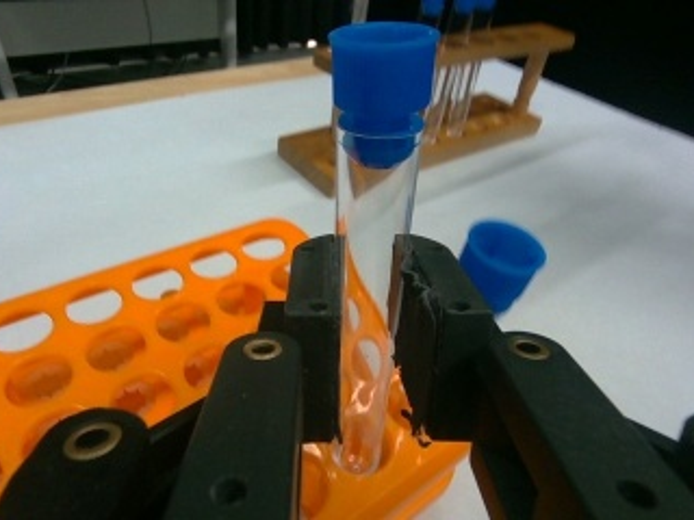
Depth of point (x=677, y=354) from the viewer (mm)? 250 millimeters
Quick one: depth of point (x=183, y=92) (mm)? 462 millimeters
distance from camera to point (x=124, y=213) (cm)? 27.4 centimeters
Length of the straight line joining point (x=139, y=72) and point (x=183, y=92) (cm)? 176.3 centimeters
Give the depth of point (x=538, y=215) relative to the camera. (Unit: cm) 33.6 centimeters
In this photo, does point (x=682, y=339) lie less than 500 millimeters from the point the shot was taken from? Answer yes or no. yes
